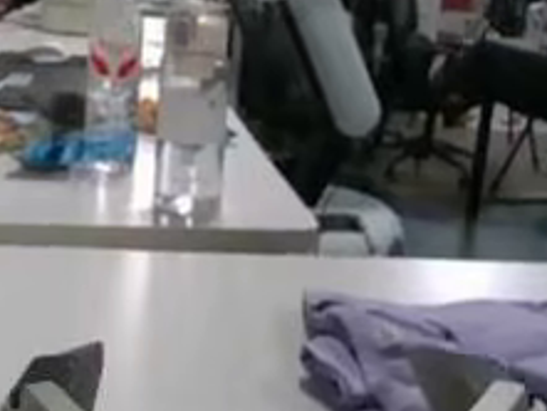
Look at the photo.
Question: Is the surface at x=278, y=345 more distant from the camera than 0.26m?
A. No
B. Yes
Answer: B. Yes

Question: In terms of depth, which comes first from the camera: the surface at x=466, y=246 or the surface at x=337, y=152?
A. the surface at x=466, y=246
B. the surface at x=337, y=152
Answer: B. the surface at x=337, y=152

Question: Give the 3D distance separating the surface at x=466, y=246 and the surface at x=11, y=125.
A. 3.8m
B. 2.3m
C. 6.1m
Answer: B. 2.3m

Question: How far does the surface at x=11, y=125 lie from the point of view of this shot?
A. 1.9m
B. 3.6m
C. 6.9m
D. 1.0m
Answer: D. 1.0m

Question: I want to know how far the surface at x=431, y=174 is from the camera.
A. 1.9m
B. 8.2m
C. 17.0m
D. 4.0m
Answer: D. 4.0m

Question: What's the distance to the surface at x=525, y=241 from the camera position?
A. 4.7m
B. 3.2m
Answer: B. 3.2m

